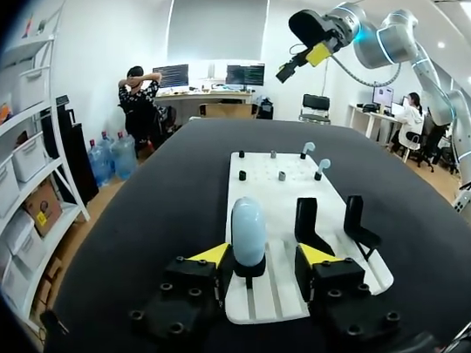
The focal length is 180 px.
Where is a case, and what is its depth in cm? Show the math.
Position in the image: (248, 229)
Edge pixels: (230, 232), (265, 232)
Size in pixels = 265 - 230 = 35 px
Real size ≈ 2.5 cm
Distance = focal length · real size / size in pixels = 180 · 2.5 / 35 = 12.9 cm
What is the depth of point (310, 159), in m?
0.36
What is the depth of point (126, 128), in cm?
159.0
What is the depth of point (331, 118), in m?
2.75
